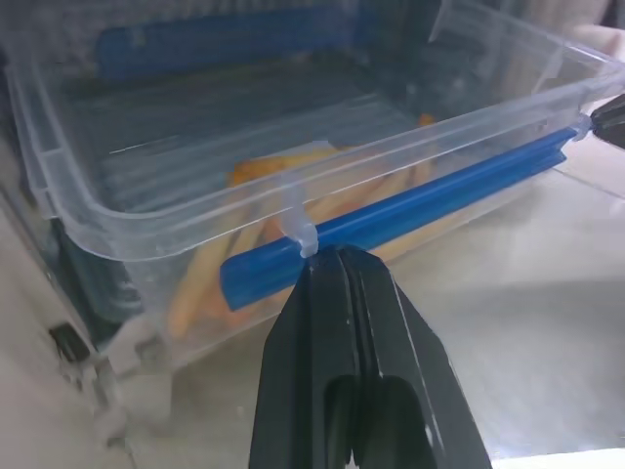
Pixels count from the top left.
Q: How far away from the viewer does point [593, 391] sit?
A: I'd say 0.165 metres.
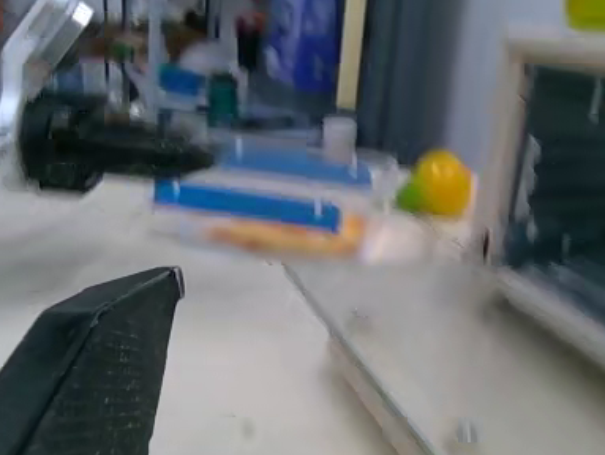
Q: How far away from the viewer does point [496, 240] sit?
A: I'd say 0.420 metres.
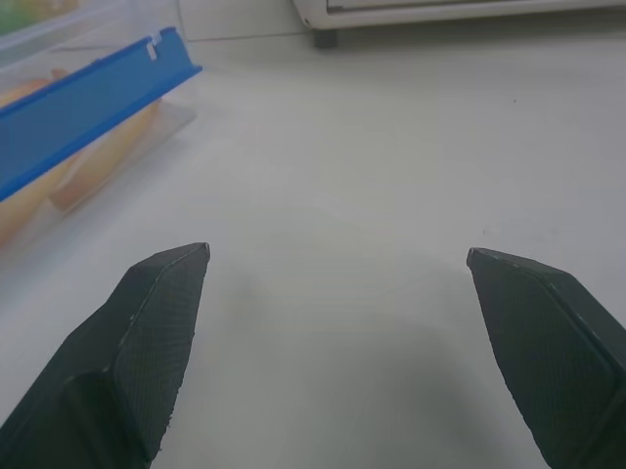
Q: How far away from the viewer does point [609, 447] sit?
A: I'd say 0.059 metres.
